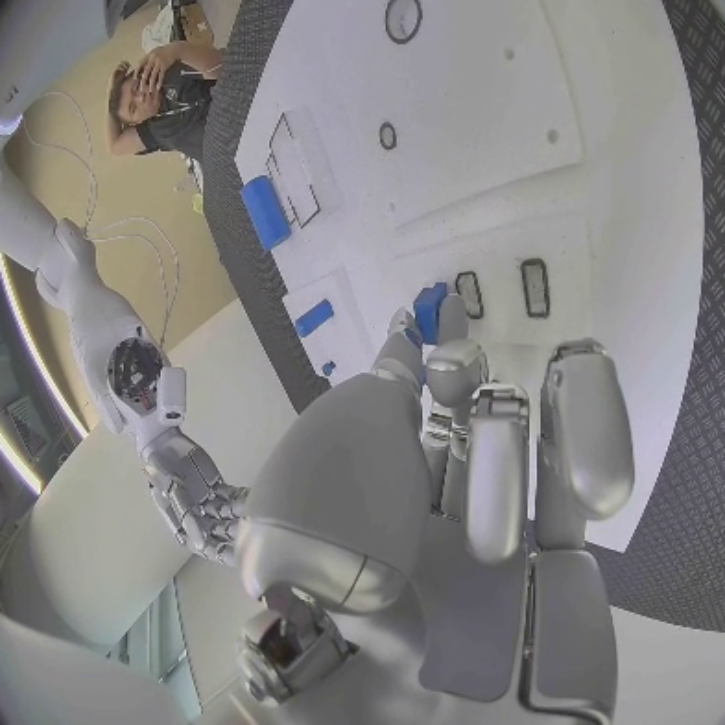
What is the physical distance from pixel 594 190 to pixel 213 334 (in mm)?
1585

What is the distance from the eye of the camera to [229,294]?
140.3cm

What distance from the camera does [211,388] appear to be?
1324mm

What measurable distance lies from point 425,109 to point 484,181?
40mm

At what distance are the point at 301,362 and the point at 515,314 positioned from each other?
392 mm

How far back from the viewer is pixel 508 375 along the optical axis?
0.14m

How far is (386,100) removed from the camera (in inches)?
4.12

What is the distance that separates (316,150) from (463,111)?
0.12m

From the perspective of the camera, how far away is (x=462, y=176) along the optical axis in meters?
0.10

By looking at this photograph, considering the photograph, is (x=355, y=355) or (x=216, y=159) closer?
(x=355, y=355)

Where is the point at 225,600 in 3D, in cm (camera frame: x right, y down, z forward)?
(-75.7, 98.5, 100.0)

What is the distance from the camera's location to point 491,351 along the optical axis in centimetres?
13.8

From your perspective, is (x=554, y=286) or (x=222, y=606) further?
(x=222, y=606)

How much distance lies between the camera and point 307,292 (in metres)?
0.26

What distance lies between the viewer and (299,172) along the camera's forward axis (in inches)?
6.61

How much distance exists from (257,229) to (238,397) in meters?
1.38

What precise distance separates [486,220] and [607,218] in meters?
0.06

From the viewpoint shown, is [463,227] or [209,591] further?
[209,591]

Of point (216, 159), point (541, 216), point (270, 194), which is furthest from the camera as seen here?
point (216, 159)

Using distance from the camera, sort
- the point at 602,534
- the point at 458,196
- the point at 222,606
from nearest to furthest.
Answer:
1. the point at 458,196
2. the point at 602,534
3. the point at 222,606

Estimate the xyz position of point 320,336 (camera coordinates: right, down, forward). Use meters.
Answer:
(-0.049, -0.024, 0.288)

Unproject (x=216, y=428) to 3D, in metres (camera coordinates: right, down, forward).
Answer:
(-0.874, 0.306, 1.352)

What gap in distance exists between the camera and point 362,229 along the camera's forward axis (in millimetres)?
172
